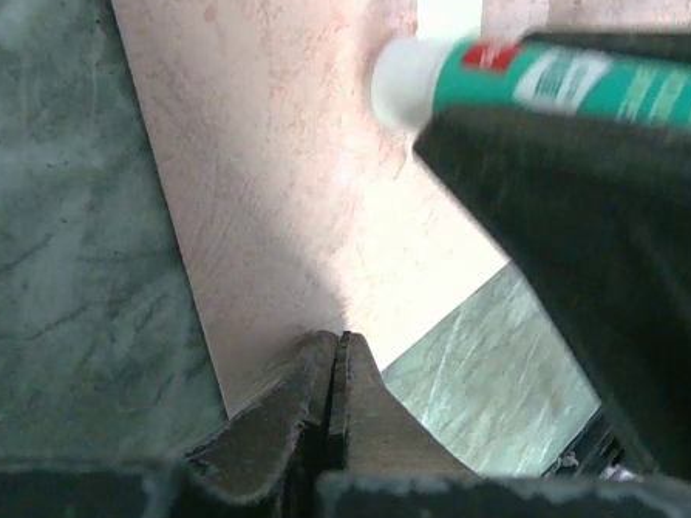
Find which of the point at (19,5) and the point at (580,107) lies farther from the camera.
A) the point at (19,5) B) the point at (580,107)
B) the point at (580,107)
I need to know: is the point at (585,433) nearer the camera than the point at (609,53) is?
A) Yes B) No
B) No
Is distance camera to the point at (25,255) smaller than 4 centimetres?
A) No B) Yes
A) No
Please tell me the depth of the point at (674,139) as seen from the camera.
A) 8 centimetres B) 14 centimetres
A) 8 centimetres
